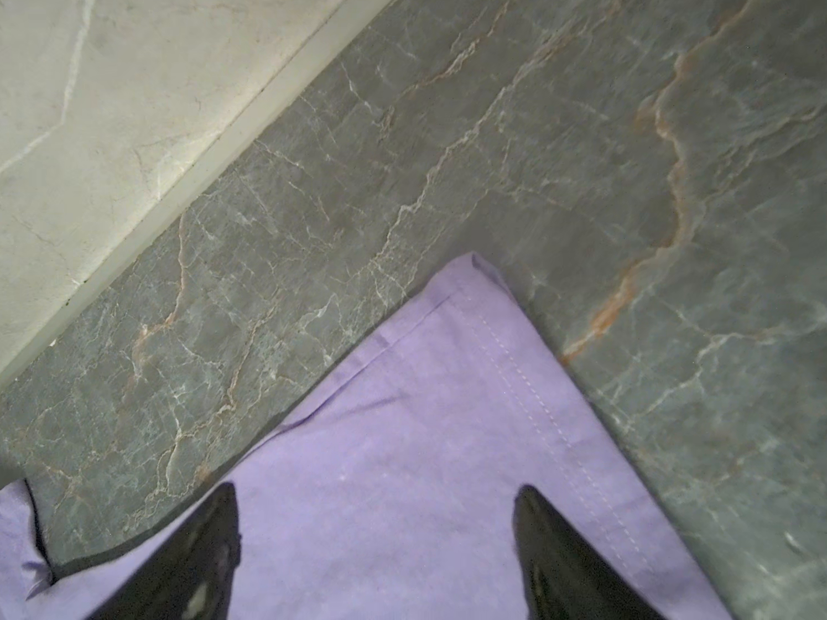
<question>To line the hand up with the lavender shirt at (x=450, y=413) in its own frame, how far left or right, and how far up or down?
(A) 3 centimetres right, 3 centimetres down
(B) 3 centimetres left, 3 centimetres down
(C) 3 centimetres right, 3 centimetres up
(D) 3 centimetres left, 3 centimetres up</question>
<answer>A</answer>
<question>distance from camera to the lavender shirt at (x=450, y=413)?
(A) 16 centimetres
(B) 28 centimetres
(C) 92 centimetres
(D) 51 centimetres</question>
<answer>A</answer>
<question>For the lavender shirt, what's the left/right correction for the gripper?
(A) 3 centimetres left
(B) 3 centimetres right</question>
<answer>B</answer>
